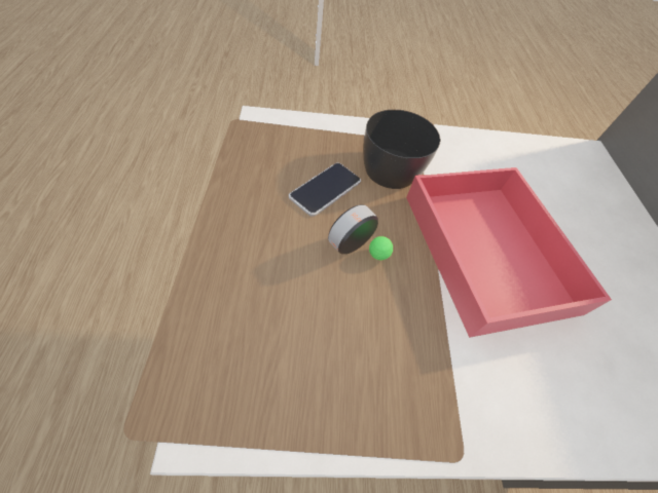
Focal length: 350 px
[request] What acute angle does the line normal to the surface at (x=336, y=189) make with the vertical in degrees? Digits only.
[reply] 1
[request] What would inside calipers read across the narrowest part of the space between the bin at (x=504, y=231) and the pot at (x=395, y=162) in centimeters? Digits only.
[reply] 0.9
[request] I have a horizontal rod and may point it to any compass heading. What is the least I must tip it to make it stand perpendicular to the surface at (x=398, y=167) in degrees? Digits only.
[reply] 5
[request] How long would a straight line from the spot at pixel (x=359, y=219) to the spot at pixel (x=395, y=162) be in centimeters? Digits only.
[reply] 15.8
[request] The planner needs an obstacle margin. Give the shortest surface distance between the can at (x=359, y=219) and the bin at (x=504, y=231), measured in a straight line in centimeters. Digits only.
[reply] 9.7
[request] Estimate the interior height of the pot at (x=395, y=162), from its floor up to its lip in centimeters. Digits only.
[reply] 8.7
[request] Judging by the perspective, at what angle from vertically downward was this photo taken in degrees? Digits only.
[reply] 35
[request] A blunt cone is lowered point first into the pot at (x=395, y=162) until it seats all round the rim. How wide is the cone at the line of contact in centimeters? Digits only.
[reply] 14.0
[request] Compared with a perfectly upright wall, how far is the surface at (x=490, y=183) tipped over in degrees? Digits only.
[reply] 0
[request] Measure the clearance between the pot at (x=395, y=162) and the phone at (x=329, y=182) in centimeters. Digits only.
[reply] 2.0
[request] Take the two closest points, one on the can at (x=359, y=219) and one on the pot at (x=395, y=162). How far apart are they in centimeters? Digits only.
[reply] 10.6
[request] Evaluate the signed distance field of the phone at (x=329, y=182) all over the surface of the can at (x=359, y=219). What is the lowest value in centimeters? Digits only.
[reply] 6.6
